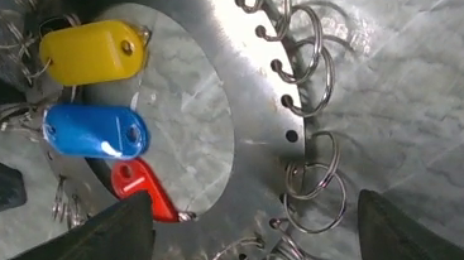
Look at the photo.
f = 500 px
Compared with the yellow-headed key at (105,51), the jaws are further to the right in the image.
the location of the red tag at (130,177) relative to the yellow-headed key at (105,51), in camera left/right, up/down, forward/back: 0 cm to the right, 5 cm down and 3 cm forward
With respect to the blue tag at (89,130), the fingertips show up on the right side of the frame.
